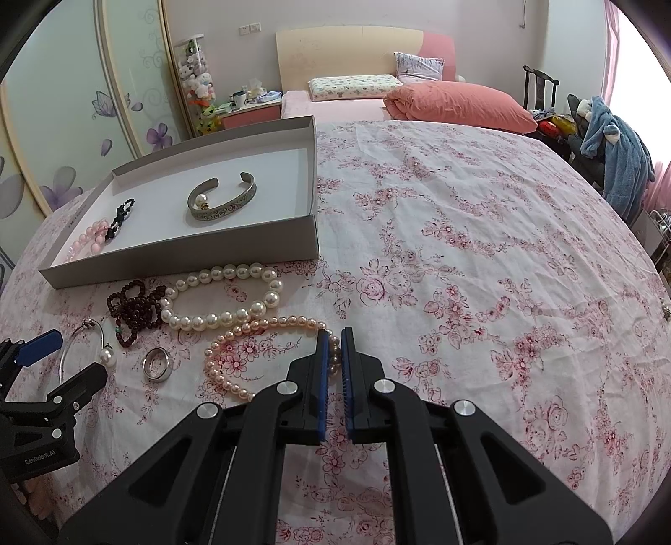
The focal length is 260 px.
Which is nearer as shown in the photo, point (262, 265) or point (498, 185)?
point (262, 265)

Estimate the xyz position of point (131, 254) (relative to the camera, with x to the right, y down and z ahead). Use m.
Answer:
(-0.143, -0.012, 0.140)

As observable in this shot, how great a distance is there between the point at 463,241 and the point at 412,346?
0.302 ft

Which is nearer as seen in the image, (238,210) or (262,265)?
(262,265)

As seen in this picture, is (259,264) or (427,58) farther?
(427,58)

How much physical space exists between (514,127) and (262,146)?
1.24 metres

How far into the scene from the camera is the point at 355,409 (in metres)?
0.07

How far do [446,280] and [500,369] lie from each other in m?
0.06

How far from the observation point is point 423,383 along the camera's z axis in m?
0.11

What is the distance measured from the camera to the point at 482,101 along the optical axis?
33.22 inches

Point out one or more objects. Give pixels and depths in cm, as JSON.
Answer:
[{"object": "pink-flowered white cloth", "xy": [461, 250], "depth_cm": 16.4}]

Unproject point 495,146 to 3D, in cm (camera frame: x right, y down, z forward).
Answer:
(23.3, -18.2, 29.0)

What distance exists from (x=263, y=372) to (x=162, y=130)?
206.2cm

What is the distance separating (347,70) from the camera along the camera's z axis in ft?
5.24

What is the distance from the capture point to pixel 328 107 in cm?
132.5

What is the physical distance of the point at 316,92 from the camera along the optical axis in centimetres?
141.3

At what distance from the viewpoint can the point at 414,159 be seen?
0.25m

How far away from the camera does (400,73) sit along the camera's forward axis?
1.56m
